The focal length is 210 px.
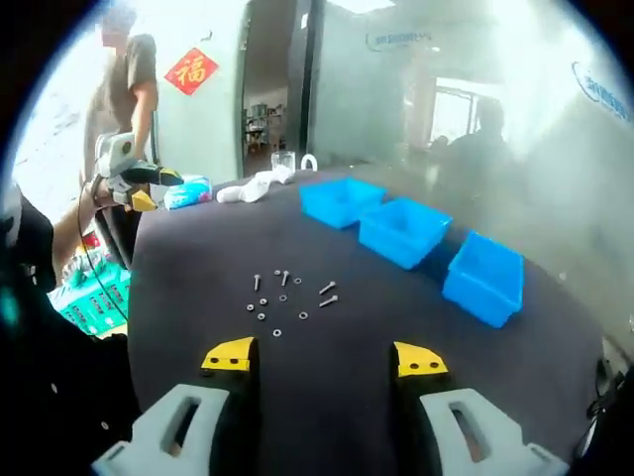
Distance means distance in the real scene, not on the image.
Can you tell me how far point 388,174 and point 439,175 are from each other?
0.17m

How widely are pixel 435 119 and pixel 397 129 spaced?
12.7 cm

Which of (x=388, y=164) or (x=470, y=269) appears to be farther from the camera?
(x=388, y=164)

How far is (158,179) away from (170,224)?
146 mm

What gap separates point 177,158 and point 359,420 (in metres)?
1.82

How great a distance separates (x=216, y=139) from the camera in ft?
4.38

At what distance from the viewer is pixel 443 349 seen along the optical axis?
0.617ft

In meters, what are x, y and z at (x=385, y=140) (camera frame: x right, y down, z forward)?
(0.178, -0.325, 0.582)

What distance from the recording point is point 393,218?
1.350 ft

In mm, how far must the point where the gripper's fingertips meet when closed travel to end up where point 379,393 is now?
89

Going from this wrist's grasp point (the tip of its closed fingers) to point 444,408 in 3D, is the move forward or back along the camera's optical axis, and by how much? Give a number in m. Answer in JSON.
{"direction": "back", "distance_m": 0.083}

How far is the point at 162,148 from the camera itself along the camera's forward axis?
109.7cm

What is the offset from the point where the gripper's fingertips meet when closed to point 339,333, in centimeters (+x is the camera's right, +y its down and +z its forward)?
(0.0, 4.0, 8.2)

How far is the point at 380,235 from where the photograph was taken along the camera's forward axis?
32.6cm

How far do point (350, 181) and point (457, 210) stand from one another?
1.000 feet

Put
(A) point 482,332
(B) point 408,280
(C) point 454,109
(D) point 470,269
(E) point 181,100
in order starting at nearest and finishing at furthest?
(A) point 482,332
(B) point 408,280
(D) point 470,269
(C) point 454,109
(E) point 181,100

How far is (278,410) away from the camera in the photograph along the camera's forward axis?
133 mm

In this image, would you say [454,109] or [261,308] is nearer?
[261,308]

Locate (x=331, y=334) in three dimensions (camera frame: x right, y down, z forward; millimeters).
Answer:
(3, 95, 208)

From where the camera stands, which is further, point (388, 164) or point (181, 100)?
point (181, 100)

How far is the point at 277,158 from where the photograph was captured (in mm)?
665

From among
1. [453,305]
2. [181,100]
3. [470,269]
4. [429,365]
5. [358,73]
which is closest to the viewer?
[429,365]

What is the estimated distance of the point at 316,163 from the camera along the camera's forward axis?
0.84 meters

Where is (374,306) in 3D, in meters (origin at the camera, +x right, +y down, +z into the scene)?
(0.056, 0.076, 0.244)

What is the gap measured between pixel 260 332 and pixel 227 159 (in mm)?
1680

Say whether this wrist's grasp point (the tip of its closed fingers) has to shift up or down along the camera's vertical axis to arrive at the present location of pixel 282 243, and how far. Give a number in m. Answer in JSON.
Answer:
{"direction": "up", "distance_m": 0.057}

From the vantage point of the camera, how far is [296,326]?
0.21 metres
